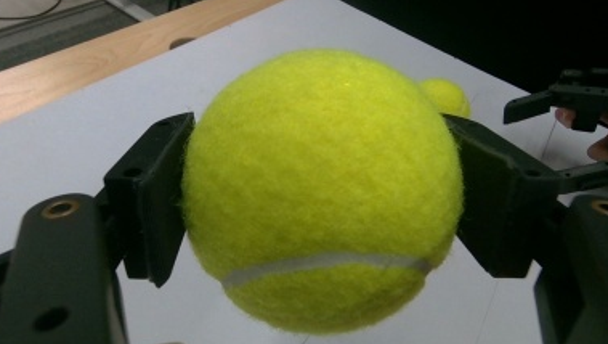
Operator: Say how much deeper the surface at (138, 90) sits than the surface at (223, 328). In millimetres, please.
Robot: 122
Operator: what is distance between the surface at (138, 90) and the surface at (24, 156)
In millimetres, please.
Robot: 114
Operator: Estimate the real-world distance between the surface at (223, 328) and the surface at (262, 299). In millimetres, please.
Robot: 177
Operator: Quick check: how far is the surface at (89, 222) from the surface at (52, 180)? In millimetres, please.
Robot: 246
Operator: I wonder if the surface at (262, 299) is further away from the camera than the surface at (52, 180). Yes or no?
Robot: no
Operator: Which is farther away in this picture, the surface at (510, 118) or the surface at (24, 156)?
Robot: surface at (510, 118)
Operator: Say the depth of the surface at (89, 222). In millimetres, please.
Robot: 64
